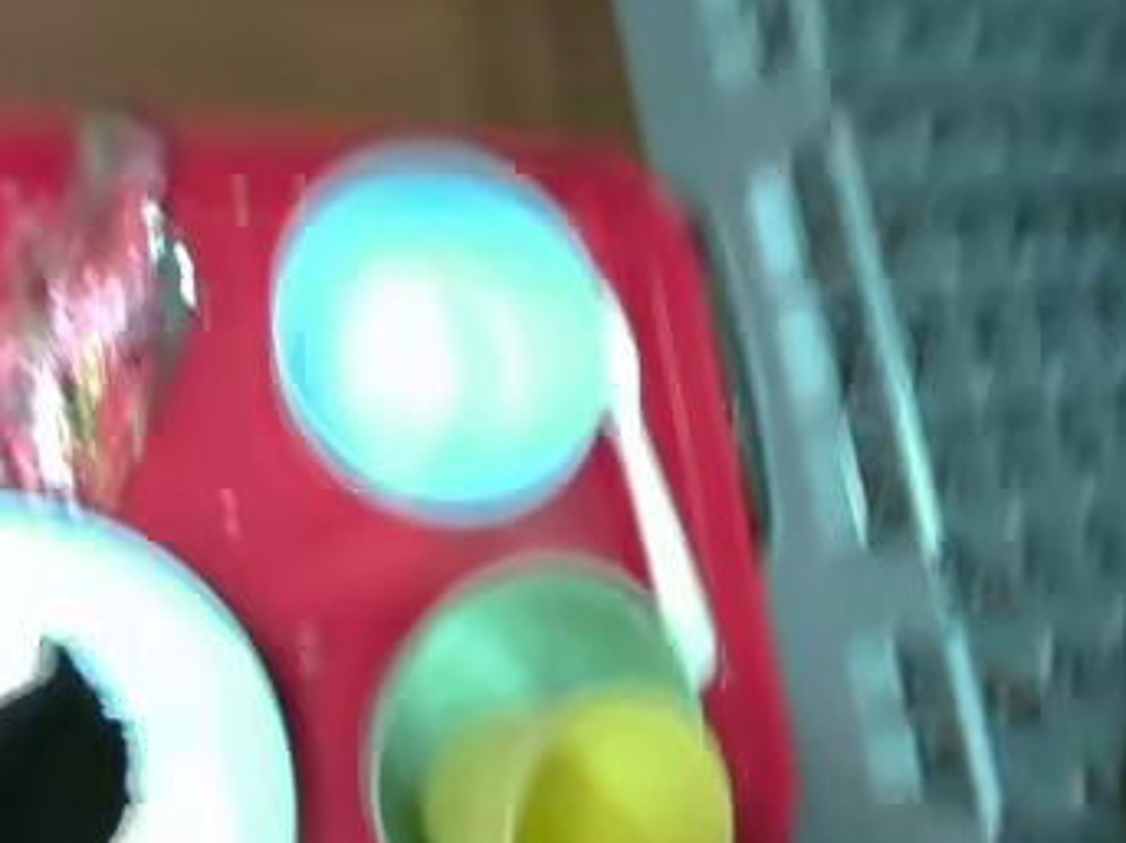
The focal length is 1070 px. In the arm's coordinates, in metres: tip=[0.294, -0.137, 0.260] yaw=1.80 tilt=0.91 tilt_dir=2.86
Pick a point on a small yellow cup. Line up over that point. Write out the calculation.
Small yellow cup: pixel (579, 834)
Going straight down, the gripper lands at: (135, 685)
Error right in the picture ≈ 0.127 m
Error up in the picture ≈ -0.042 m
Picture right, in the arm's axes = (cos(yaw), sin(yaw)) = (cos(1.80), sin(1.80)) = (-0.227, 0.974)
Picture up, in the arm's axes = (-sin(yaw), cos(yaw)) = (-0.974, -0.227)
Move = error right × picture right + error up × picture up = 0.127 × (-0.227, 0.974) + (-0.042) × (-0.974, -0.227) = (0.012, 0.133) m
New position = tip + move = (0.294, -0.137) + (0.012, 0.133) = (0.306, -0.004) m
Distance to move = √(0.012² + 0.133²) = 0.134 m
Lined up before moving (within 0.02 m)? 0.134 ≥ 0.02, so no
